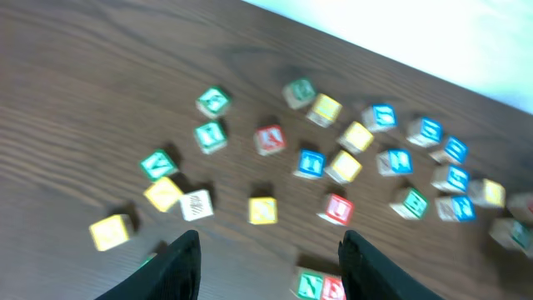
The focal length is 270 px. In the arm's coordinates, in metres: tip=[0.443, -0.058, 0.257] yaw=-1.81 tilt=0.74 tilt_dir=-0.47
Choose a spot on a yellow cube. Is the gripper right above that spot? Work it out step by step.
Yellow cube: pixel (163, 194)
Going straight down, the gripper lands at: (224, 227)
Gap right in the image: about -0.072 m
Gap up in the image: about 0.037 m
Image right, in the arm's axes = (cos(yaw), sin(yaw)) = (cos(-1.81), sin(-1.81)) = (-0.237, -0.972)
Image up, in the arm's axes = (-sin(yaw), cos(yaw)) = (0.972, -0.237)
Move = gap right * image right + gap up * image up = -0.072 * (-0.237, -0.972) + 0.037 * (0.972, -0.237) = (0.053, 0.061) m
Goal = tip + move = (0.443, -0.058) + (0.053, 0.061) = (0.496, 0.003) m
Distance to move = sqrt(0.053^2 + 0.061^2) = 0.081 m
Lined up (within 0.02 m)? 0.081 >= 0.02, so no
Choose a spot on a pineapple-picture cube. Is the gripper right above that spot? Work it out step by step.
Pineapple-picture cube: pixel (356, 138)
Going straight down, the gripper lands at: (224, 227)
Gap right in the image: about 0.171 m
Gap up in the image: about 0.120 m
Image right, in the arm's axes = (cos(yaw), sin(yaw)) = (cos(-1.81), sin(-1.81)) = (-0.237, -0.972)
Image up, in the arm's axes = (-sin(yaw), cos(yaw)) = (0.972, -0.237)
Move = gap right * image right + gap up * image up = 0.171 * (-0.237, -0.972) + 0.120 * (0.972, -0.237) = (0.076, -0.195) m
Goal = tip + move = (0.443, -0.058) + (0.076, -0.195) = (0.519, -0.253) m
Distance to move = sqrt(0.076^2 + (-0.195)^2) = 0.209 m
Lined up (within 0.02 m)? 0.209 >= 0.02, so no
